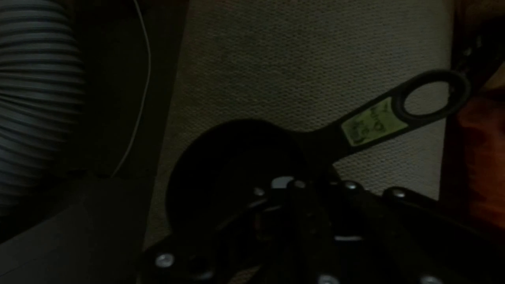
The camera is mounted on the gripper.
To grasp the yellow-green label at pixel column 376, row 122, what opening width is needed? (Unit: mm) roughly 15 millimetres
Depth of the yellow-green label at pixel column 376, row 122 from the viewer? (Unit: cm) roughly 14 centimetres
